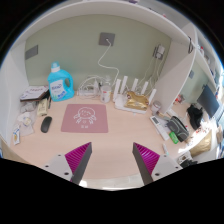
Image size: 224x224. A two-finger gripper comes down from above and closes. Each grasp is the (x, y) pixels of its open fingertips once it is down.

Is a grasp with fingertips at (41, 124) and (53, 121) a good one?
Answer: Yes

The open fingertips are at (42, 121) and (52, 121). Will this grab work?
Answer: Yes

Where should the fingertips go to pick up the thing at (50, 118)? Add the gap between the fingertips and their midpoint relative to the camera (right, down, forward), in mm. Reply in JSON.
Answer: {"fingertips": [[39, 128], [50, 130]], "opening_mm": 84, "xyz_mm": [-378, 100, 373]}

